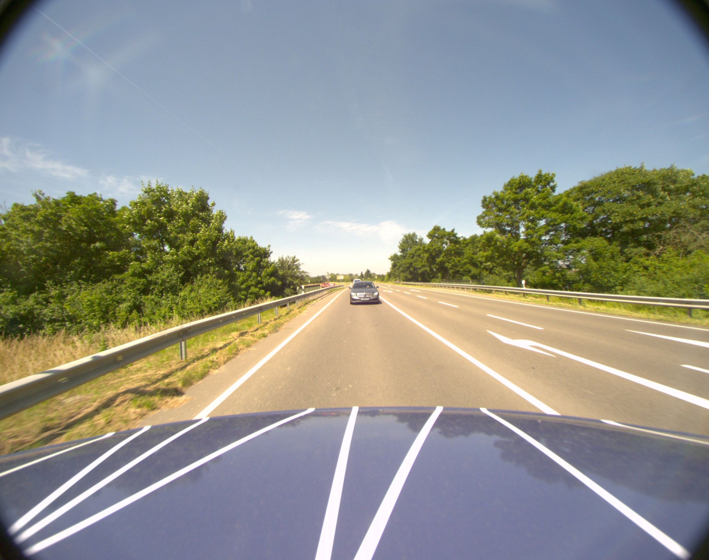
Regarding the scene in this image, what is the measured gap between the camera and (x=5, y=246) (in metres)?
10.3

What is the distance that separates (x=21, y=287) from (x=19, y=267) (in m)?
1.05

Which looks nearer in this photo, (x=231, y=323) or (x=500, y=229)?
(x=231, y=323)

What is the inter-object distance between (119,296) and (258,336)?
31.6ft

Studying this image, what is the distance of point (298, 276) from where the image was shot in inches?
1324

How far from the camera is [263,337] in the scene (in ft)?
24.2

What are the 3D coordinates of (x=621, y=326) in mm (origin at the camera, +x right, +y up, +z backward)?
(8174, -1347, -7678)

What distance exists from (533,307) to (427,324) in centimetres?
750

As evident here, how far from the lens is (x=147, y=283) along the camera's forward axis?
12.9 m

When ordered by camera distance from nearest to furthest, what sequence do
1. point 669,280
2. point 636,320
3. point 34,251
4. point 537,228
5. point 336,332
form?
point 336,332
point 636,320
point 34,251
point 669,280
point 537,228

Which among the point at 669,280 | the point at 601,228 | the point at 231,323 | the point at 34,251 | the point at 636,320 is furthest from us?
the point at 601,228

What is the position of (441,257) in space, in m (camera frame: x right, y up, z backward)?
(11.81, 3.54, -34.50)

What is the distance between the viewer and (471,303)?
15.0m

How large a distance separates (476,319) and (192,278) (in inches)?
629

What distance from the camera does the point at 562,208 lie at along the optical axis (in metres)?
17.0

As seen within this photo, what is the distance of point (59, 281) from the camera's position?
37.0 ft

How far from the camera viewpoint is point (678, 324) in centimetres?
759

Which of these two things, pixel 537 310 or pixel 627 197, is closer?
pixel 537 310

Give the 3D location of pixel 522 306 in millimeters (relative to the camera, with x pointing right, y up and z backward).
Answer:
(8926, -1254, -13300)

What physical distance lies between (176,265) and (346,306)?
9706mm

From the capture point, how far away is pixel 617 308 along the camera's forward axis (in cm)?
1193

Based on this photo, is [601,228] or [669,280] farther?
[601,228]

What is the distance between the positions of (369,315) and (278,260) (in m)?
25.9
